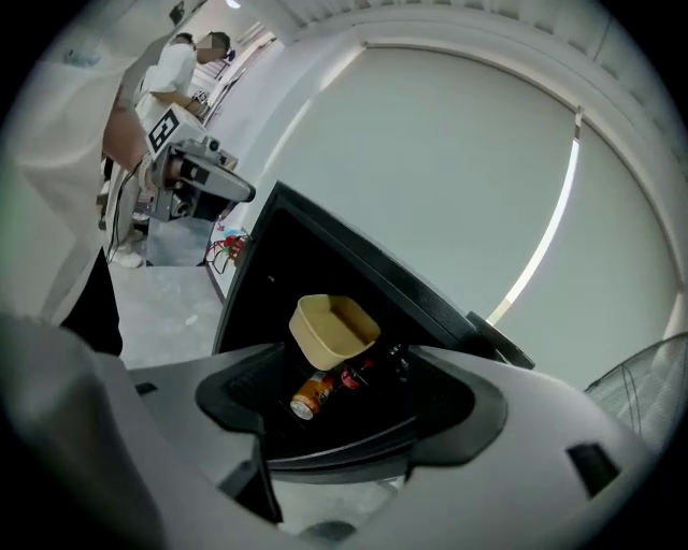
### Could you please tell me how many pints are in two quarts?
There are four pints in two quarts.

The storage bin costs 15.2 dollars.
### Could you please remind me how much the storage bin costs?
The storage bin costs 15.2 dollars.

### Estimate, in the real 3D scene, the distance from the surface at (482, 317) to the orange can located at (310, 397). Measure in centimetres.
72.7 centimeters

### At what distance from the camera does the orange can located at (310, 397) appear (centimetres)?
28.8 centimeters

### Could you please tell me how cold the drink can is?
Sorry, I can't tell from a photo.

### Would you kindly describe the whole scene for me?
This is a wide, fisheye view of a bright indoor room with pale walls, seen past a gripper's two jaws. Ahead of the jaws are a few items in a dark, open-topped space. At the upper left, people in light clothing stand near another robotic gripper device.

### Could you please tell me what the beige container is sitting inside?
The beige container is inside a large black bin-like compartment.

